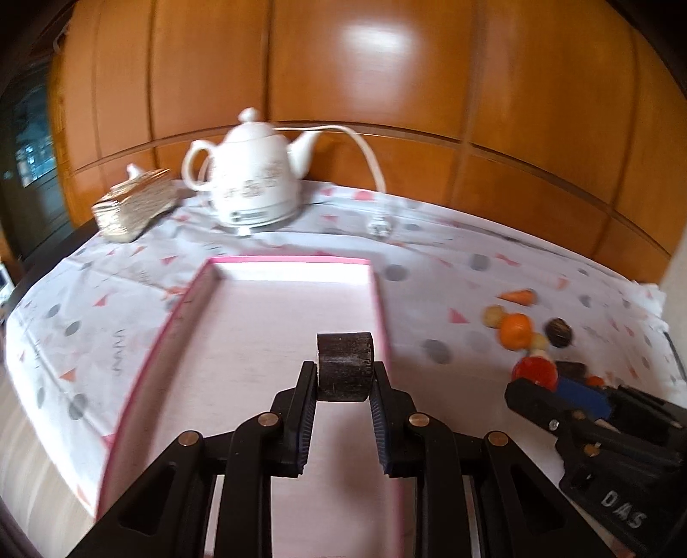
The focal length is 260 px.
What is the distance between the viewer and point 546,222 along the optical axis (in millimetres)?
400

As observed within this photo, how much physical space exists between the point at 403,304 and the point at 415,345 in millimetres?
55

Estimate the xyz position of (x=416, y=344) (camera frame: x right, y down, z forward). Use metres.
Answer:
(0.069, 0.041, 0.232)

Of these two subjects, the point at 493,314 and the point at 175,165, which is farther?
the point at 175,165

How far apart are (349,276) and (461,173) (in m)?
0.322

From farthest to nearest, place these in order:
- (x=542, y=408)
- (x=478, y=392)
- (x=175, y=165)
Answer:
(x=175, y=165), (x=478, y=392), (x=542, y=408)

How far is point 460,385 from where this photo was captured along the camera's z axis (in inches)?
7.90

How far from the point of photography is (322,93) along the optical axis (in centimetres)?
37.3

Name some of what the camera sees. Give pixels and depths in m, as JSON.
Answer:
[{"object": "pink tray", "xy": [266, 326], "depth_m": 0.240}, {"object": "tissue box", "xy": [132, 208], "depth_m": 0.365}, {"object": "white kettle", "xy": [253, 189], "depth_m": 0.341}, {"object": "tomato", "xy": [535, 372], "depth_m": 0.120}]

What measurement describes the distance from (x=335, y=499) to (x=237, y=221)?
0.379 m

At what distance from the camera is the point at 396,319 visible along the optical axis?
25.3 cm

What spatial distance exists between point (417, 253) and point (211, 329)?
0.260m

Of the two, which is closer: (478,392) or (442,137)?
(478,392)

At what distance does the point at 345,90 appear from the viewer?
36.2cm

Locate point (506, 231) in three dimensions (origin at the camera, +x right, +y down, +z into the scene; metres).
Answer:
(0.322, -0.132, 0.426)

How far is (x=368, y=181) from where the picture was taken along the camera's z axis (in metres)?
0.468

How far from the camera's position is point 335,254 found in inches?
13.23

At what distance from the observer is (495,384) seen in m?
0.203
